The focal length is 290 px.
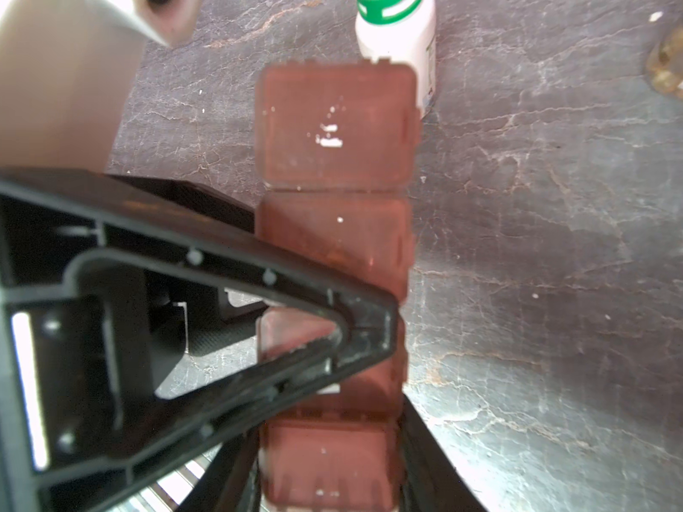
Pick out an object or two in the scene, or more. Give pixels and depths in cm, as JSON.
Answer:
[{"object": "red pill box", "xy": [337, 129], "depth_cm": 6.8}]

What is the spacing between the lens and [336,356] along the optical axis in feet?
0.226

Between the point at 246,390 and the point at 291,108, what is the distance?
0.204 feet

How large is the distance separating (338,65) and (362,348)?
63 mm

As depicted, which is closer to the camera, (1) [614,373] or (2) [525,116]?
(1) [614,373]

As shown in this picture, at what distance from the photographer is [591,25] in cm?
22.2

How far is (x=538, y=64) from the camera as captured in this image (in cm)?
23.0

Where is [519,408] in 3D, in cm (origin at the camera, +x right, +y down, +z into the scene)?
(11.5, 9.3, 19.7)

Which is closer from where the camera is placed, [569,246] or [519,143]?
[569,246]

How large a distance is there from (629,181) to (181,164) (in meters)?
0.419

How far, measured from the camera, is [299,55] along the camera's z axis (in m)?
0.312

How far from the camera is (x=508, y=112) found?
231 mm

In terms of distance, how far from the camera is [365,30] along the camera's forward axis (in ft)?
0.594

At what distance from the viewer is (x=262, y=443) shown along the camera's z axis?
7.8 cm

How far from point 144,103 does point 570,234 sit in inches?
20.28

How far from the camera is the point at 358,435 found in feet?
0.247

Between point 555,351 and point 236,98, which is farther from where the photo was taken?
point 236,98

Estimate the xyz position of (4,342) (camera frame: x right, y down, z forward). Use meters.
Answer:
(-0.053, 0.013, 0.043)
